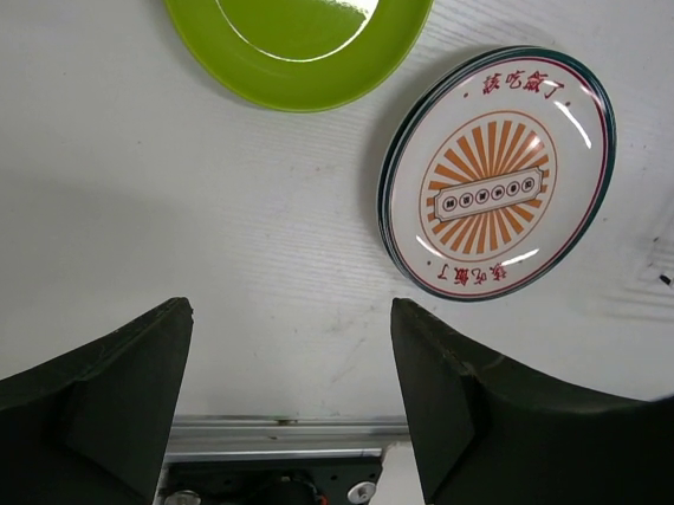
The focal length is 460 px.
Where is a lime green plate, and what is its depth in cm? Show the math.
Location: (298, 38)
Opposite edges: (182, 39), (415, 39)
Size in the image = 415 - 182 = 233 px
Physical size ≈ 13.1 cm
Distance from the camera = focal length * physical size / size in the image = 460 * 13.1 / 233 = 25.9 cm
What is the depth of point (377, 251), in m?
0.341
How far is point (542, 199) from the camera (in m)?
0.347
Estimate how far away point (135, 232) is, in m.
0.289
